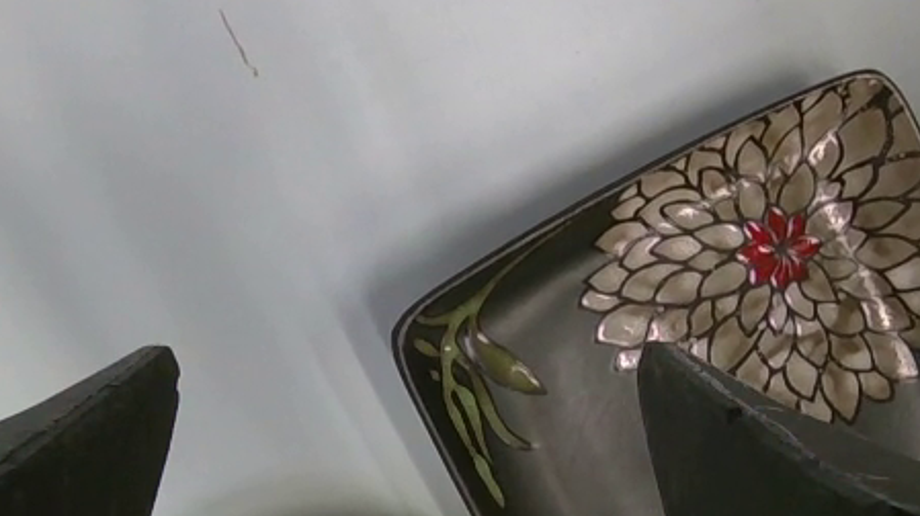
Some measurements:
Operator: Which vertical line of a 3x3 composition grid lies farther from the floral plate at 798,248: right or left?
Robot: left
Operator: Suppose the floral plate at 798,248 gets nudged to the left in the picture; would it end up more centred?
Robot: yes
